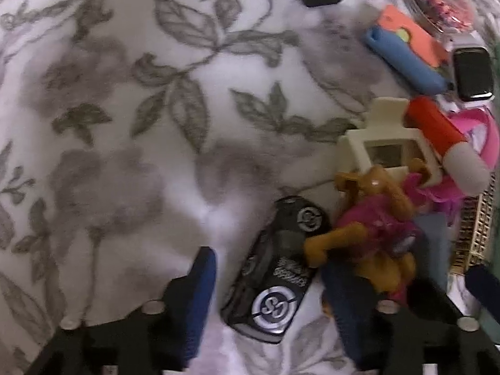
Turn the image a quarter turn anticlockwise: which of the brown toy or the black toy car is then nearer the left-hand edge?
the brown toy

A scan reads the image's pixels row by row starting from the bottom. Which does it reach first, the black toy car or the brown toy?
the black toy car

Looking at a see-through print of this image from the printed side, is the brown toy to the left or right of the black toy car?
right

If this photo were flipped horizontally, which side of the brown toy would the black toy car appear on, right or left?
right

